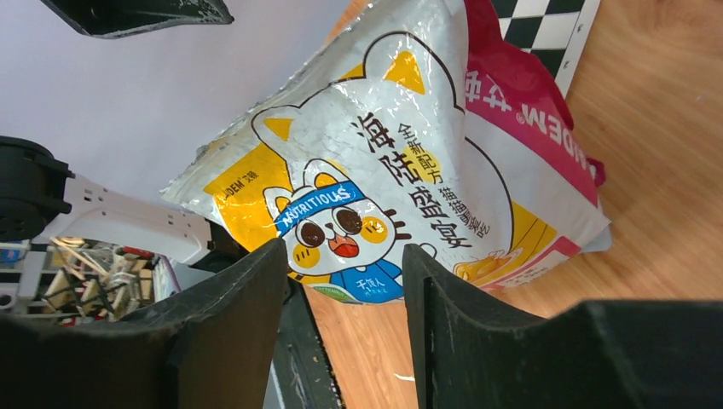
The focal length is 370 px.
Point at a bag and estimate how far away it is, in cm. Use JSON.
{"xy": [383, 170], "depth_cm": 22.7}
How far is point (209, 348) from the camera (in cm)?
7.0
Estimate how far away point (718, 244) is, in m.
0.27
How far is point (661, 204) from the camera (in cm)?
29.5
